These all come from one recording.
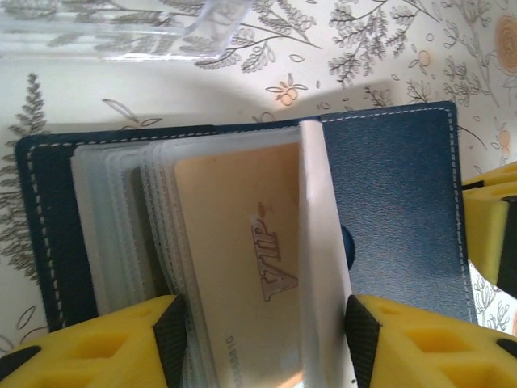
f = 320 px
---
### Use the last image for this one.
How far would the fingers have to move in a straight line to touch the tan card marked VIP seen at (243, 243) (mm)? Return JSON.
{"estimate_mm": 21}

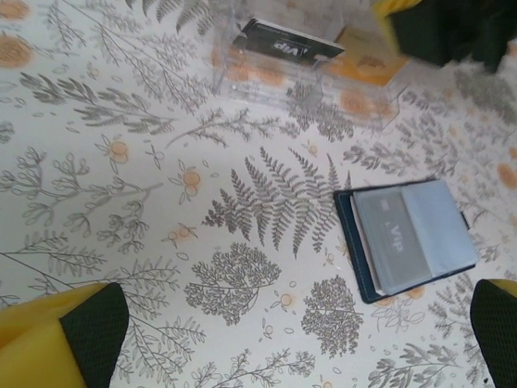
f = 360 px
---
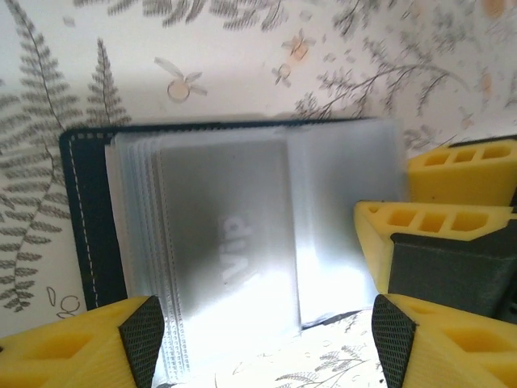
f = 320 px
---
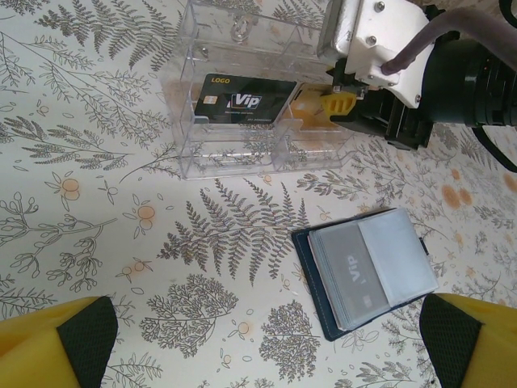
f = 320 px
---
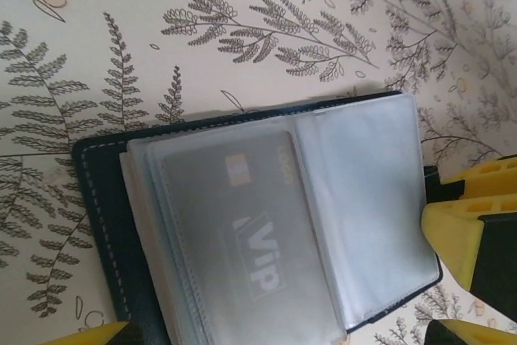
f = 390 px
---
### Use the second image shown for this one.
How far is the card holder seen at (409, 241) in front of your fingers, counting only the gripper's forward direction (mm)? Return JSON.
{"estimate_mm": 218}

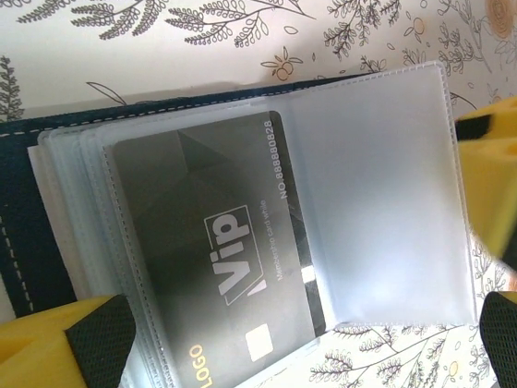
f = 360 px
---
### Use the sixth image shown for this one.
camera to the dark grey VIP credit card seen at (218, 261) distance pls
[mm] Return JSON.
{"estimate_mm": 115}

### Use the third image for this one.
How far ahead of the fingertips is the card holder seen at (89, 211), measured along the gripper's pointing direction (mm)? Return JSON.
{"estimate_mm": 26}

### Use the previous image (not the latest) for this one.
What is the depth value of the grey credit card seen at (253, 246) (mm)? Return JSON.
{"estimate_mm": 142}

